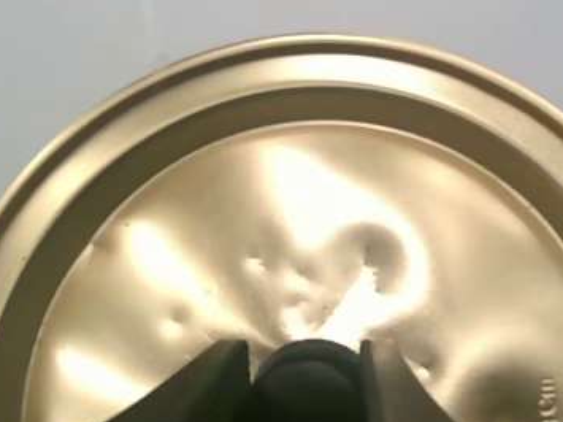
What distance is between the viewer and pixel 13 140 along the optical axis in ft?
1.459

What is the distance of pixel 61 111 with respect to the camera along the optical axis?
1.463 feet

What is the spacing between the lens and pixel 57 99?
0.447 meters

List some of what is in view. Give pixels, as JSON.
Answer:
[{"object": "gold lid", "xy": [487, 232]}]

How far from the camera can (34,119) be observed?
1.463ft

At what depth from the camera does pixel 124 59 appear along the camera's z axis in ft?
1.466

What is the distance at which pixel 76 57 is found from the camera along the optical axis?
0.451 m

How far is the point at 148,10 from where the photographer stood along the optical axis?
45.2 cm
